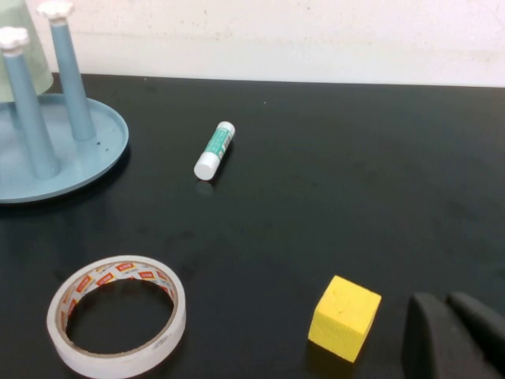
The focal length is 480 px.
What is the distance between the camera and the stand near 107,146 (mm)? 505 mm.
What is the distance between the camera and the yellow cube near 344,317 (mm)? 316 mm.
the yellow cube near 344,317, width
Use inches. 1.4 in.
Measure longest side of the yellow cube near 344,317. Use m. 0.051 m.
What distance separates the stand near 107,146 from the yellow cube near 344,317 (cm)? 31.2 cm.
